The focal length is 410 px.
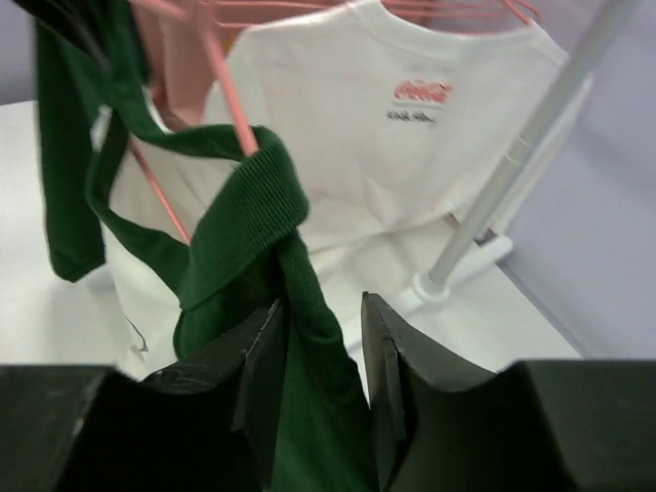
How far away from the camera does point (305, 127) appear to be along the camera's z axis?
47.3cm

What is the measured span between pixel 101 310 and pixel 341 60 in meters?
0.39

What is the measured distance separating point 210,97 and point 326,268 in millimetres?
258

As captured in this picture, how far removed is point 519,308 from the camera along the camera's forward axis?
2.011ft

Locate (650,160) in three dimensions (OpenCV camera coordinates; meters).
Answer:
(0.380, -0.098, 0.465)

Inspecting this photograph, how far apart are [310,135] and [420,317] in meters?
0.29

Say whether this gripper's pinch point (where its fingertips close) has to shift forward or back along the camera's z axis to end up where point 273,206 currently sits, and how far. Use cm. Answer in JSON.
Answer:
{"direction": "back", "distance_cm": 2.7}

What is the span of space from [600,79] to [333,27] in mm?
337

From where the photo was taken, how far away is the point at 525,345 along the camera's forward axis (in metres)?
0.58

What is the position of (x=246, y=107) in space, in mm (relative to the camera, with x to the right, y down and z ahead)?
(-84, -148, 433)

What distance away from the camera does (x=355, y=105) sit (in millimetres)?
450

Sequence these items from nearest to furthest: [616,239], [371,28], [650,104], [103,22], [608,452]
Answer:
[608,452]
[103,22]
[371,28]
[650,104]
[616,239]

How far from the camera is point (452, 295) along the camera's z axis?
60.1cm

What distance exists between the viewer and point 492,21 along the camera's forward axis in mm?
546

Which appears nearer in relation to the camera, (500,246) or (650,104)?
(650,104)

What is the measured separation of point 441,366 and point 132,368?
0.41 metres

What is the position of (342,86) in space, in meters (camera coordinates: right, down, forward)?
(0.020, -0.167, 0.427)

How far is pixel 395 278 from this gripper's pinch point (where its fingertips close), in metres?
0.46

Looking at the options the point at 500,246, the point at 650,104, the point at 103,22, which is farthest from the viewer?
the point at 500,246

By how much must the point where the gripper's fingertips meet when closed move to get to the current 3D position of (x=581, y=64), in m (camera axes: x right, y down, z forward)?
(0.203, -0.163, 0.166)

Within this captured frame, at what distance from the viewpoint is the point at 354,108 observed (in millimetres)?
454

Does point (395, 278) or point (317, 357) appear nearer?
point (317, 357)

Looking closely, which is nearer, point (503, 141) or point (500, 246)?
point (503, 141)

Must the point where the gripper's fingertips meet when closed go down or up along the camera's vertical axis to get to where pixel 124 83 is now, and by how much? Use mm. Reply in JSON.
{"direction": "up", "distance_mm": 98}

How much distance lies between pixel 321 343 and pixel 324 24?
13.13 inches

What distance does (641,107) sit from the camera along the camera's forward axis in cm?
45.4

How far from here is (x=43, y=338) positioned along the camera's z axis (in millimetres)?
445
